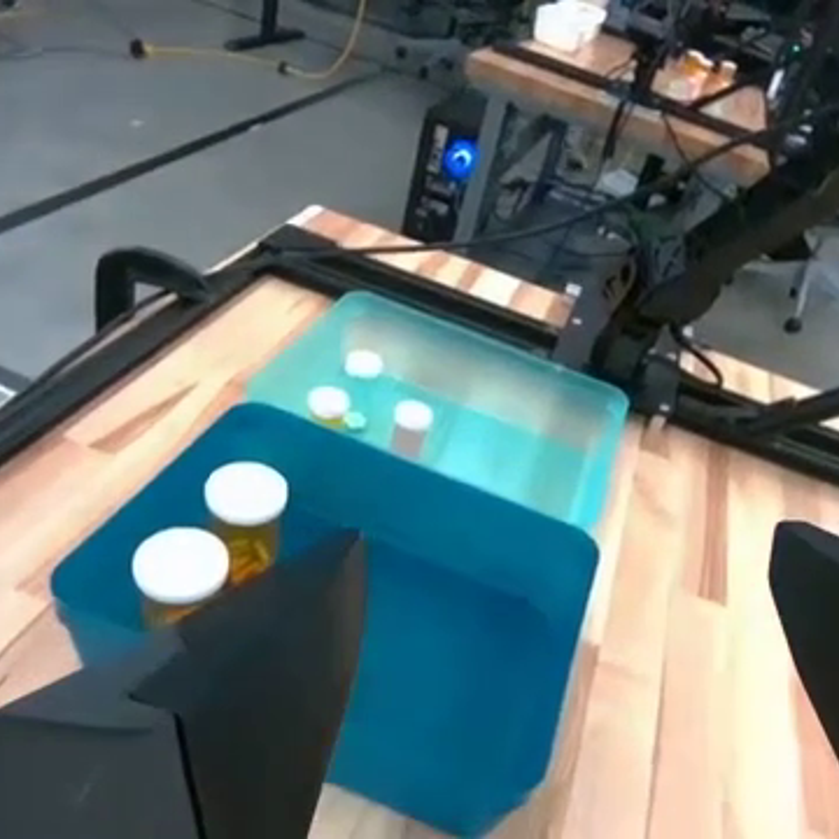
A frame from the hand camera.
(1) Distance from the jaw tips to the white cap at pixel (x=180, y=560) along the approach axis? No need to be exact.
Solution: roughly 24 cm
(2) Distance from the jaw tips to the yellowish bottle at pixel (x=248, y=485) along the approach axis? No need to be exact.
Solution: roughly 30 cm
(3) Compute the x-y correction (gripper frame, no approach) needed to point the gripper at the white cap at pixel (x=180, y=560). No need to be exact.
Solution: left 17 cm, down 14 cm
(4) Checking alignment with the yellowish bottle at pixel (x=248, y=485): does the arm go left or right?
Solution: left
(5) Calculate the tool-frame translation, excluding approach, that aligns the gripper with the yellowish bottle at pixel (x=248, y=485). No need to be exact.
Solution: left 16 cm, down 13 cm
